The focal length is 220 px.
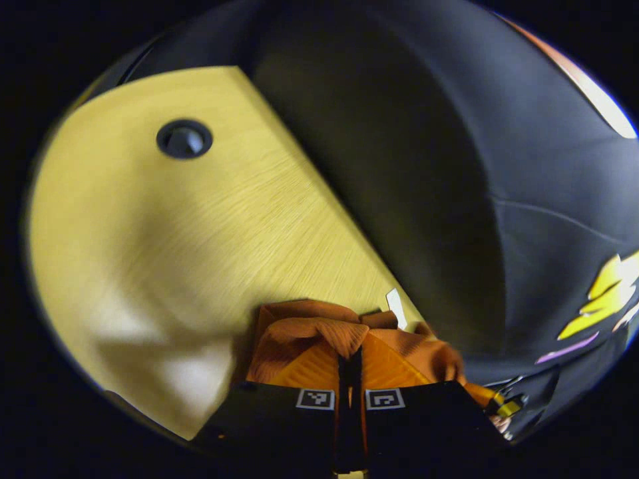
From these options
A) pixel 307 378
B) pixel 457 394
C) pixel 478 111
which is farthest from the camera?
pixel 478 111

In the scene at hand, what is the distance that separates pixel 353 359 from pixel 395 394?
0.141ft

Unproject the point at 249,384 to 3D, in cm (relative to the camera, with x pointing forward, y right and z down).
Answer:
(6.4, -3.2, 6.6)

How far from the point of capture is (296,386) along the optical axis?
0.07m

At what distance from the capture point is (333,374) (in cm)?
8.3

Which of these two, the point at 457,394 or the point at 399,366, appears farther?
the point at 399,366

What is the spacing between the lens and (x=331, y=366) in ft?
0.30

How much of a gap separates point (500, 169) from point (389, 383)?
219mm

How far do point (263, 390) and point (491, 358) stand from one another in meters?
0.69

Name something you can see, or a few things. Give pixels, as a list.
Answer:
- black round plug [184,139]
- booth wall [462,199]
- worktop [150,226]

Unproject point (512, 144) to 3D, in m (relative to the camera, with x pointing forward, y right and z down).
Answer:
(0.117, 0.172, -0.106)

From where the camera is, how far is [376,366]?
0.286 feet

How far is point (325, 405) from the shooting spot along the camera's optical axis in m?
0.05

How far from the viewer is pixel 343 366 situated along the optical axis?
9.1 centimetres

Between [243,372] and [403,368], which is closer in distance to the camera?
[403,368]

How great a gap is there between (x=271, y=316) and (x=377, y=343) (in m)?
0.08

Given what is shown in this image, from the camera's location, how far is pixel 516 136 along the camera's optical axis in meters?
0.11

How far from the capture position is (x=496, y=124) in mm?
113
